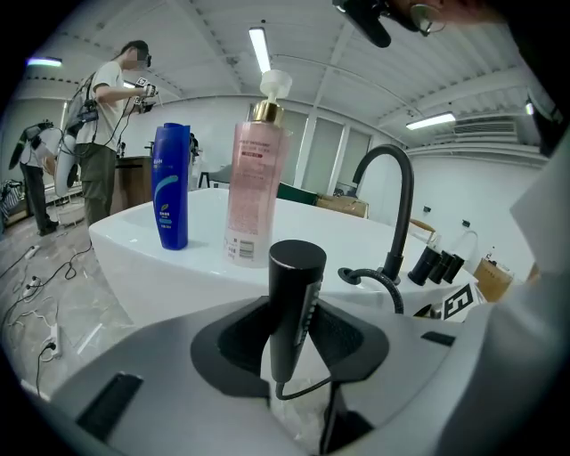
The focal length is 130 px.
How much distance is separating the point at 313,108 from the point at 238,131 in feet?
13.210

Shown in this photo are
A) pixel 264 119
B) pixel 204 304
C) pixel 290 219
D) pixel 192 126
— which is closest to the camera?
pixel 264 119

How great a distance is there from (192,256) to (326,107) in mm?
4002

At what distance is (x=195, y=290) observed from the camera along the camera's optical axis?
0.168 meters

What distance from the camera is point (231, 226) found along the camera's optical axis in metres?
0.167

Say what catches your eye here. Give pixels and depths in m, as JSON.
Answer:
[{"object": "pink pump bottle", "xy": [251, 191], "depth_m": 0.149}, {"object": "blue bottle", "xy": [170, 188], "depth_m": 0.142}]

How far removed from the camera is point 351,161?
333.9 cm

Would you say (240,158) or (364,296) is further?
(364,296)

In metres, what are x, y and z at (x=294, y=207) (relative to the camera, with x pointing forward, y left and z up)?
(0.709, -0.038, 0.121)

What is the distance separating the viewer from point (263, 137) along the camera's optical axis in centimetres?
12.8

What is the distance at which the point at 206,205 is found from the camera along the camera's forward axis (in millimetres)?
442

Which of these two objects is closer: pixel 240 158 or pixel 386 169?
pixel 240 158

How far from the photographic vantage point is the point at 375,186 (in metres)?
3.362

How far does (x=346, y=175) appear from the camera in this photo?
11.416 feet

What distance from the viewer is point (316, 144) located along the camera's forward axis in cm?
318.7

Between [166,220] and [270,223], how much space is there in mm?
152

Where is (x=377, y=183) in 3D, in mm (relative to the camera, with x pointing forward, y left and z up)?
(3327, -2571, 1367)

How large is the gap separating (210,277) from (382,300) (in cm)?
27.7
